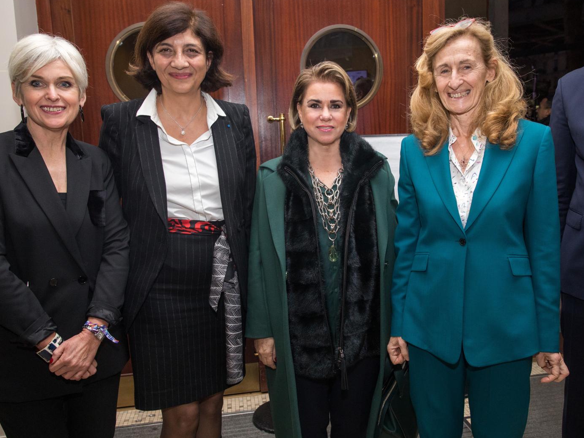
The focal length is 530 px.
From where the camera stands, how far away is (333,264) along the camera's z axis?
5.42 ft

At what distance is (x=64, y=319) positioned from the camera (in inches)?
61.0

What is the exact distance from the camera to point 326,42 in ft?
9.75

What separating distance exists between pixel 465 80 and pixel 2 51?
2.08m

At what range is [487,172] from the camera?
1.42m

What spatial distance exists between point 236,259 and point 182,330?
28 centimetres

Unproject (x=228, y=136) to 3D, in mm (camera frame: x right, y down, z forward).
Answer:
(-213, -281, 1822)

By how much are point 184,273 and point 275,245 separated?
0.31 meters

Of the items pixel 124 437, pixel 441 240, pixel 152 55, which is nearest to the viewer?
pixel 441 240

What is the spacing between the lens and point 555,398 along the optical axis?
2814 millimetres

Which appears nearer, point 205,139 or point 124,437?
point 205,139

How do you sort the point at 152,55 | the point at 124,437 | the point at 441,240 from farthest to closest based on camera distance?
the point at 124,437, the point at 152,55, the point at 441,240

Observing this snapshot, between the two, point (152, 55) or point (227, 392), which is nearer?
point (152, 55)

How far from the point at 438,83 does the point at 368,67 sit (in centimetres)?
158

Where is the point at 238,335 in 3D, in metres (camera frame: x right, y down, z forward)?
(-0.18, 0.40, 1.82)

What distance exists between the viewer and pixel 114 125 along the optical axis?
70.4 inches

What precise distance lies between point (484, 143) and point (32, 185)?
1271 millimetres

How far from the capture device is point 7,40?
8.09 feet

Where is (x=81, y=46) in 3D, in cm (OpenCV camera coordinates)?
(-109, -90, 285)

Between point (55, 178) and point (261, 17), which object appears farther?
point (261, 17)

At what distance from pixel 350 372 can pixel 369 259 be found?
1.18 ft

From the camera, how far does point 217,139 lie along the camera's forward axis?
1794 millimetres

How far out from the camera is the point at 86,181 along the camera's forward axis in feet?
5.27
